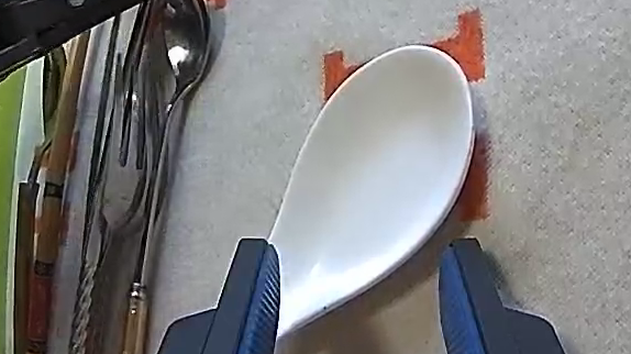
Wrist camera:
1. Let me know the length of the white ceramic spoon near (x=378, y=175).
Approx. 62 mm.
